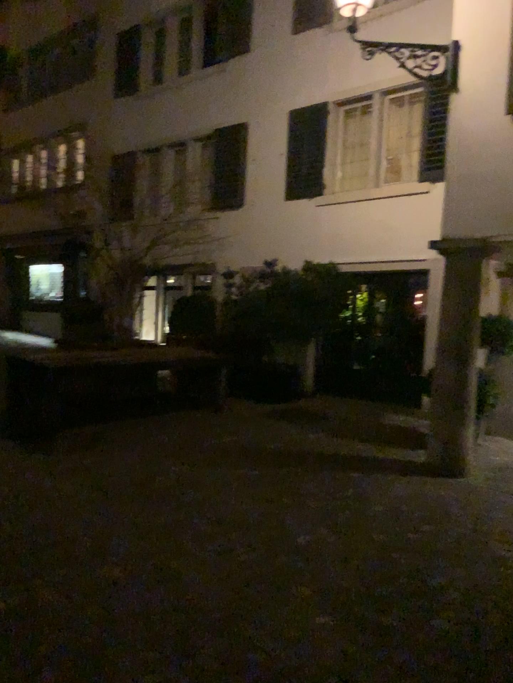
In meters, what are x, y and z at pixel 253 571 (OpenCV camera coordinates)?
(-0.01, 1.35, 3.22)

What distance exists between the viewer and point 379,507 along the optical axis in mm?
4359

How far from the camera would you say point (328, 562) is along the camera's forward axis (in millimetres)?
3381

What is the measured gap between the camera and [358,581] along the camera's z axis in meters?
3.16

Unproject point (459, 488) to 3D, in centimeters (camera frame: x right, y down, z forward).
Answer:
(180, 136, 498)

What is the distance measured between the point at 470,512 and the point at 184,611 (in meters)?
2.60

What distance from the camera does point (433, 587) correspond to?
314 cm

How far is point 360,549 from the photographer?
11.8 ft

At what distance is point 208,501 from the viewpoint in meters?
4.24

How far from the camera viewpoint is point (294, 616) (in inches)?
109

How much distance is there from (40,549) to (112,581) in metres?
0.56

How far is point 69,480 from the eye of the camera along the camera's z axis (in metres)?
4.42

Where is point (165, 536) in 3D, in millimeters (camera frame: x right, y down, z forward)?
(-569, 1285, 3578)

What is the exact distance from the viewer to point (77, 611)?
2635mm
